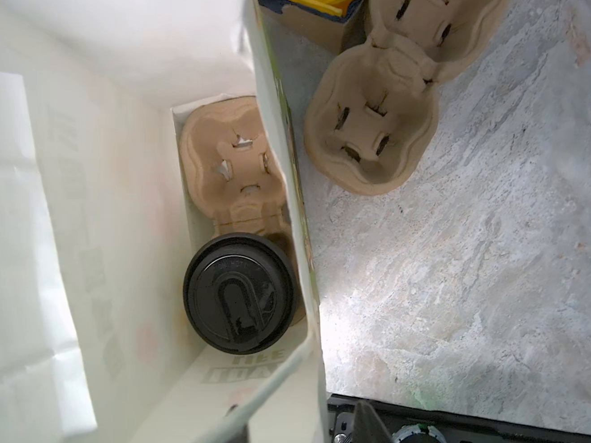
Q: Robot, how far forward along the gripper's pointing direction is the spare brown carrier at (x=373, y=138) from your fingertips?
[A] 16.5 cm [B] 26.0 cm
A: B
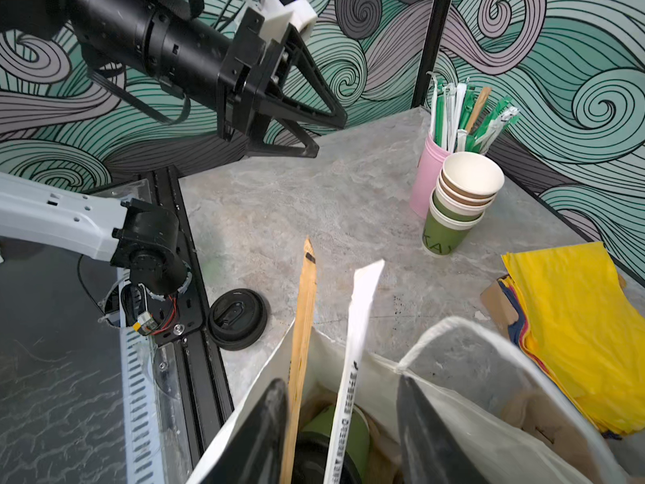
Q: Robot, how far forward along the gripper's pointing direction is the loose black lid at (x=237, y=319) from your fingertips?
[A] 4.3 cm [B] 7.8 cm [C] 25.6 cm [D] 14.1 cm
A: C
